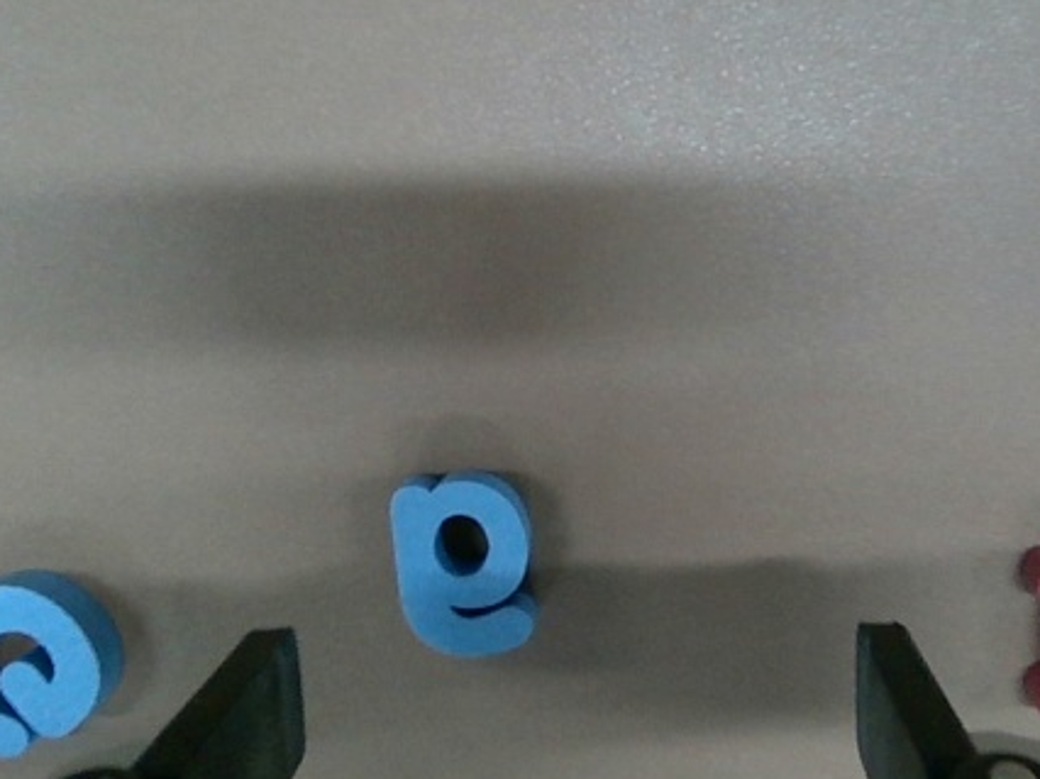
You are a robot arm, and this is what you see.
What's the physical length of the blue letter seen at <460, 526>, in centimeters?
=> 3.4 cm
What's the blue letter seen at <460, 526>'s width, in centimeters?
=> 2.3 cm
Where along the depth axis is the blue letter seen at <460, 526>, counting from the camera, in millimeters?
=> 172 mm
